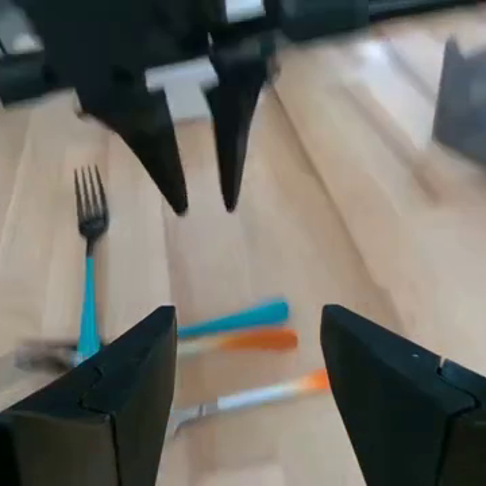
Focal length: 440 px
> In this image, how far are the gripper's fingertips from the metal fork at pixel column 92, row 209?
29.0 centimeters
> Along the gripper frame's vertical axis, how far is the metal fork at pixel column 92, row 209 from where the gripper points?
4.7 centimeters down
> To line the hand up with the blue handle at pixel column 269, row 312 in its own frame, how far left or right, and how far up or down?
2.5 centimeters to the right, 8.5 centimeters down
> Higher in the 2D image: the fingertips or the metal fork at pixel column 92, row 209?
the metal fork at pixel column 92, row 209
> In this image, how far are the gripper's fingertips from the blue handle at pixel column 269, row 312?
17.9 centimeters
